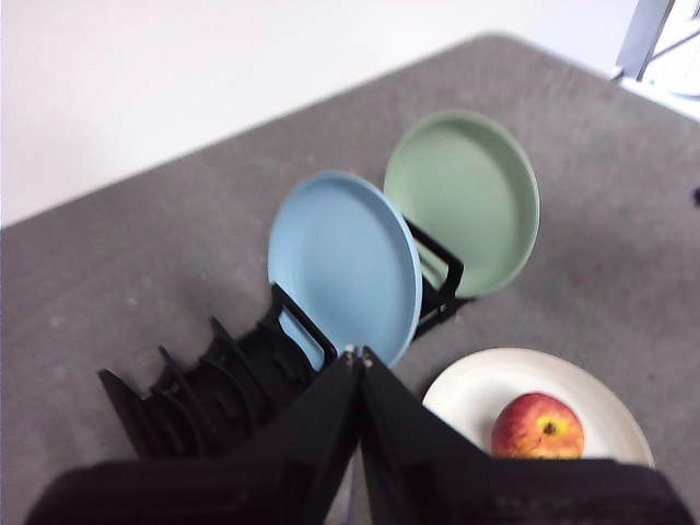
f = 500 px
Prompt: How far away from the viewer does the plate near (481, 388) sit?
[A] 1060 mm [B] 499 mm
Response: [B] 499 mm

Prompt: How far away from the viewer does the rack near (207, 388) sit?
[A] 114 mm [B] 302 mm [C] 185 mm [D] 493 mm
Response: [D] 493 mm

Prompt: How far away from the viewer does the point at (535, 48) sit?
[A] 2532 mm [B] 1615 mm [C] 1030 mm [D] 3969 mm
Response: [C] 1030 mm

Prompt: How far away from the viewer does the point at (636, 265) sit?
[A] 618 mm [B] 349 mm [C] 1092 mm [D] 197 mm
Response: [A] 618 mm

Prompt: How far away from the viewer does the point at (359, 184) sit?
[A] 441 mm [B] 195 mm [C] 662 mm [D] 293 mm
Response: [A] 441 mm

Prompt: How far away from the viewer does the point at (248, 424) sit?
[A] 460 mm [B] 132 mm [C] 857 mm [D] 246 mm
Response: [A] 460 mm

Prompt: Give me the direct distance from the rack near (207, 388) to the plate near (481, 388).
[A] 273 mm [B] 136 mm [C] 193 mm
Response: [A] 273 mm

